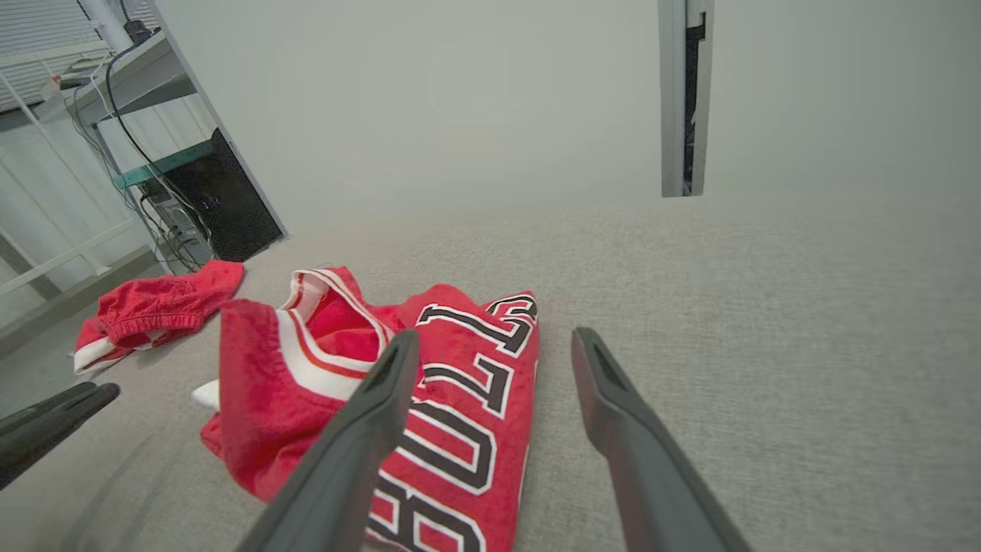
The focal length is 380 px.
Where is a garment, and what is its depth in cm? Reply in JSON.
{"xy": [155, 309], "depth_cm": 36.9}
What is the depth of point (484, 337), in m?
0.197
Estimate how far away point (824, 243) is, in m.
0.258
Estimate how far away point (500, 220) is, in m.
0.435
